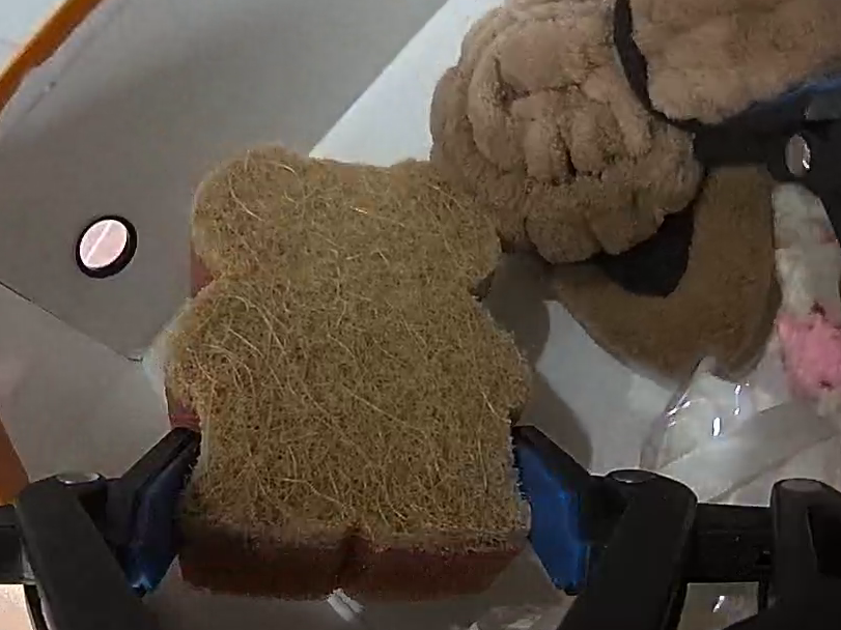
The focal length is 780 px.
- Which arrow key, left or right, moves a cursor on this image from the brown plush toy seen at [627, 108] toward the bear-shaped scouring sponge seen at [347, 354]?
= left
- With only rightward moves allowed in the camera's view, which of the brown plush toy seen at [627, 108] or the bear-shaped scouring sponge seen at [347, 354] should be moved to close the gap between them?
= the bear-shaped scouring sponge
